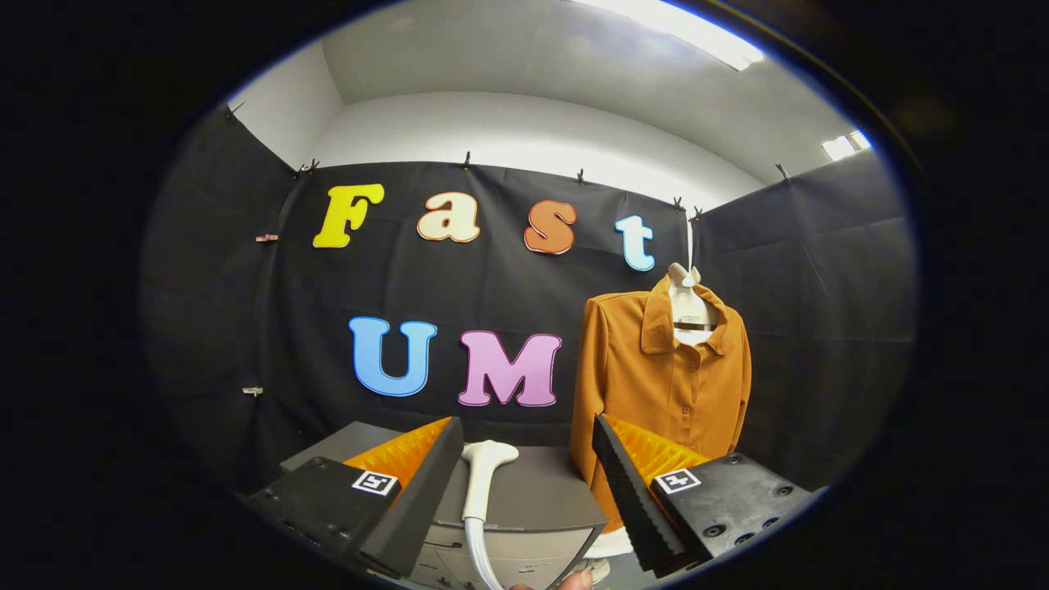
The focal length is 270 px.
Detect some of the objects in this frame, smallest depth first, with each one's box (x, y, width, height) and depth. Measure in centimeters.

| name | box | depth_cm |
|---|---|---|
| orange shirt | [570, 275, 182, 258] | 43.0 |
| white clothes hanger | [668, 262, 51, 84] | 46.7 |
| yellow letter F | [313, 184, 71, 64] | 77.2 |
| blue letter U | [348, 317, 89, 80] | 78.8 |
| purple letter M | [458, 330, 104, 76] | 89.0 |

